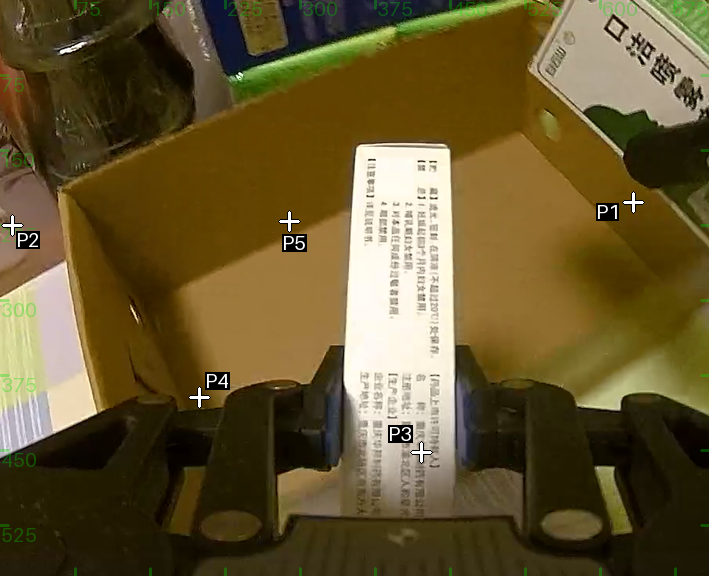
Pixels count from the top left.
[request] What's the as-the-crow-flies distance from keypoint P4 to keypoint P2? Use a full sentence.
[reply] Keypoint P4 and keypoint P2 sit about 0.20 m from each other.
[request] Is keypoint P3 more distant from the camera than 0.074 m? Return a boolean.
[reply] true
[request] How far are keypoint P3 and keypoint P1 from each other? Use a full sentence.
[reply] Measured in 3D, the distance from keypoint P3 to keypoint P1 is 0.31 m.
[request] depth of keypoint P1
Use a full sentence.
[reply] From the viewpoint of this photo, keypoint P1 is 0.36 m away.
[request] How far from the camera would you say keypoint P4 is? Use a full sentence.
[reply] The scene depth at keypoint P4 is 0.37 m.
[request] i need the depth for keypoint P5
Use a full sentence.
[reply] From where the picture was taken, keypoint P5 is about 0.41 m away.
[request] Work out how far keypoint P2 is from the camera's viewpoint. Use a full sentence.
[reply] The distance from the camera to keypoint P2 is 0.39 m.
